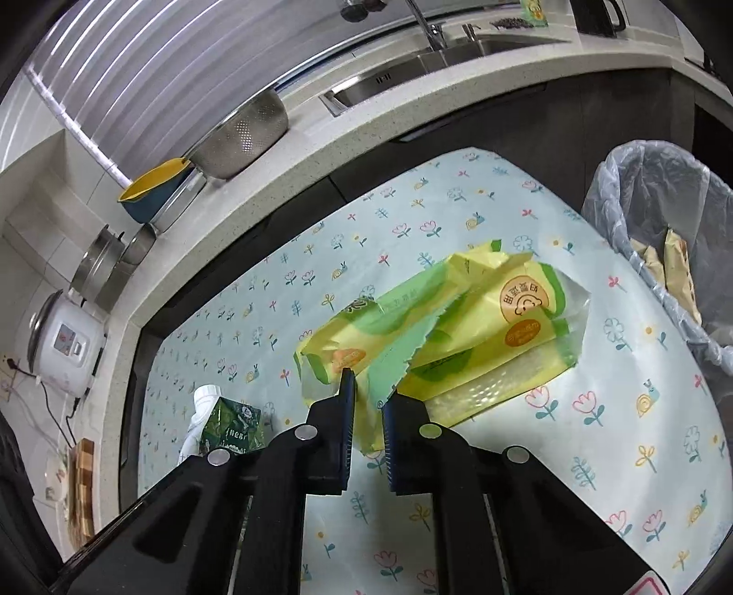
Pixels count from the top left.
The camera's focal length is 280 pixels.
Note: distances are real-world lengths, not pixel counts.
[INFO] distance between the point at (x=177, y=199) and the point at (x=336, y=102): 50.4 cm
[INFO] depth reading for the point at (x=494, y=446): 13.6 cm
[INFO] the point at (x=336, y=102) vs the point at (x=177, y=199) closest: the point at (x=336, y=102)
[INFO] deeper of the point at (x=416, y=248) and the point at (x=180, y=100): the point at (x=180, y=100)
[INFO] the point at (x=416, y=248) to the point at (x=433, y=129) straight line: 22.5 cm
